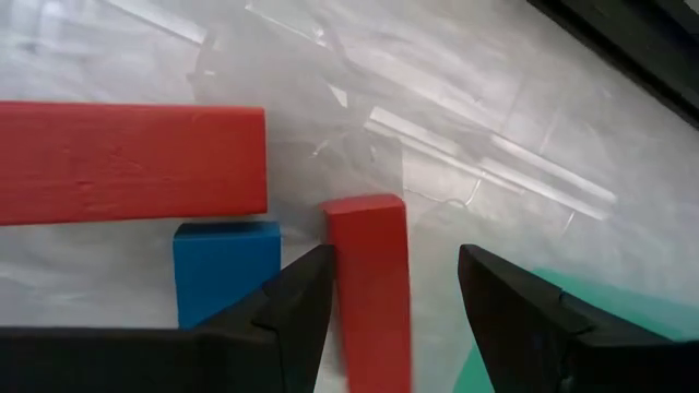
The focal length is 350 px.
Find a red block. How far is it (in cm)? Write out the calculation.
Position in the image: (103, 163)
Opposite edges: (133, 105), (133, 217)
Apparent size = 217 - 105 = 112 px
Actual size ~ 2.9 cm
Depth = focal length * actual size / apparent size = 350 * 2.9 / 112 = 9.1 cm
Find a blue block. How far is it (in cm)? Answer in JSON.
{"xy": [226, 254], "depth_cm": 10.1}
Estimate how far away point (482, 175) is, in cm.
13.5
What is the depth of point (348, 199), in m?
0.120
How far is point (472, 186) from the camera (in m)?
0.135
